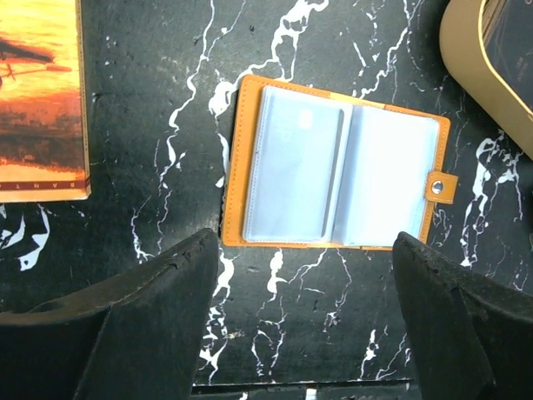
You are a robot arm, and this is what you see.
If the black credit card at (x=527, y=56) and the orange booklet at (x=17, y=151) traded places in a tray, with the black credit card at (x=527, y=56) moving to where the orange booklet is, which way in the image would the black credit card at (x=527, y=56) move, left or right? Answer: Left.
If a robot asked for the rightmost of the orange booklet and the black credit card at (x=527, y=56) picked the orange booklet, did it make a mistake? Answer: Yes.
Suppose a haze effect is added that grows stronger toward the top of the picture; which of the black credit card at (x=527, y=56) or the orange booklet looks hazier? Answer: The black credit card.
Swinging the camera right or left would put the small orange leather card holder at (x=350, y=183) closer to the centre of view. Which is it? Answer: Right.
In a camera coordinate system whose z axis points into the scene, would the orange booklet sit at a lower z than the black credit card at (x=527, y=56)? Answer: Yes.
